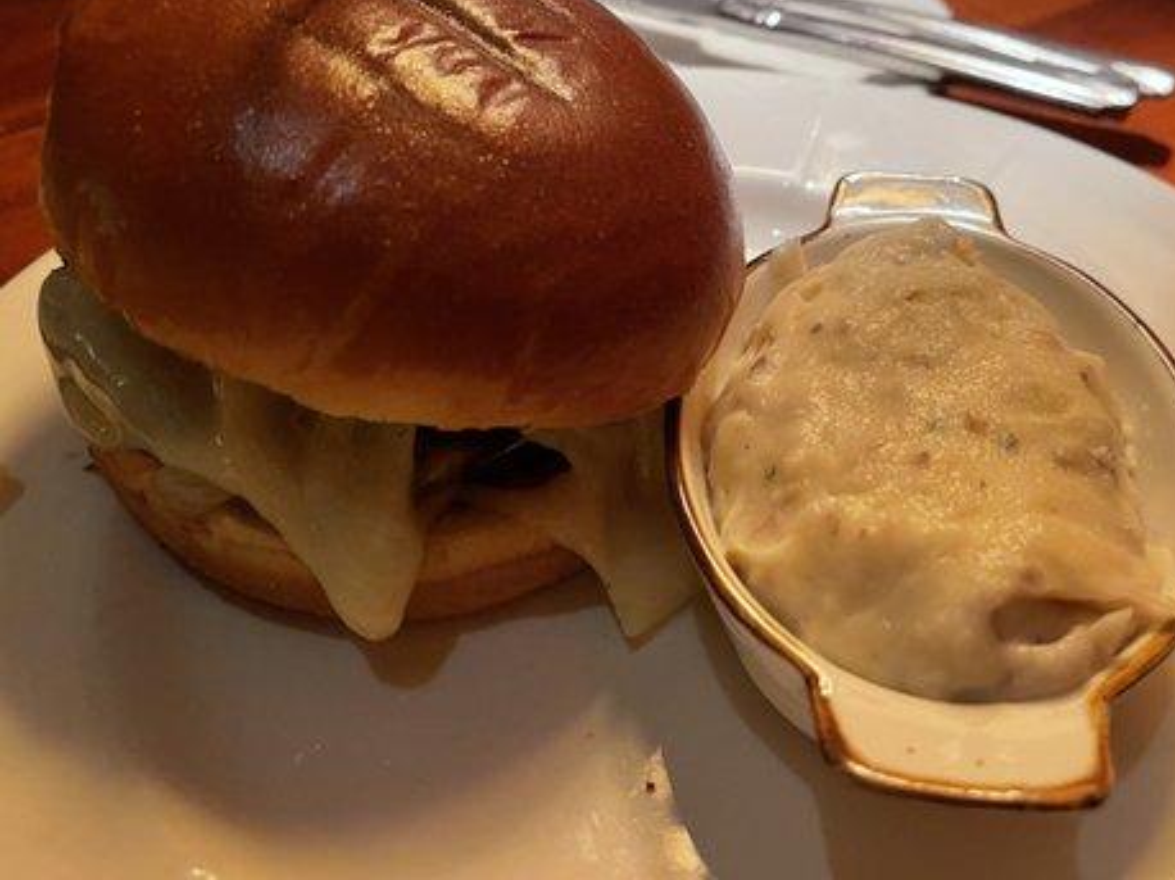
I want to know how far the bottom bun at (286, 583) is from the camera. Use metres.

about 0.380 metres

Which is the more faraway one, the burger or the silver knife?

the silver knife

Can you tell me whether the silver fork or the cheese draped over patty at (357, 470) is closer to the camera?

the cheese draped over patty

